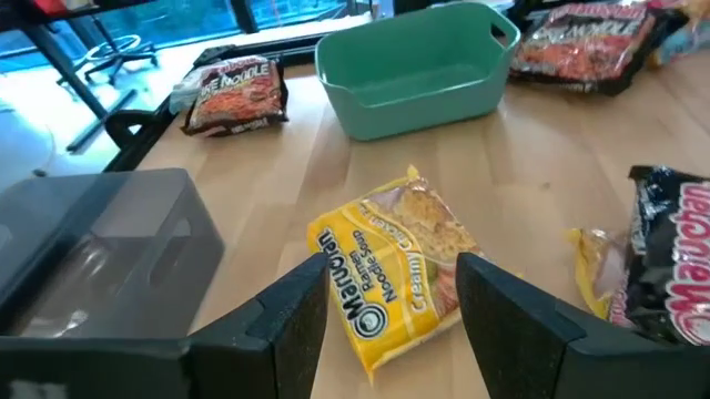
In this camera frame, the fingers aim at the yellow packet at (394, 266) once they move down.
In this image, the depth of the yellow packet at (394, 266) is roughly 0.250 m.
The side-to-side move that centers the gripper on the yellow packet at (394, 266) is 0.015 m to the right.
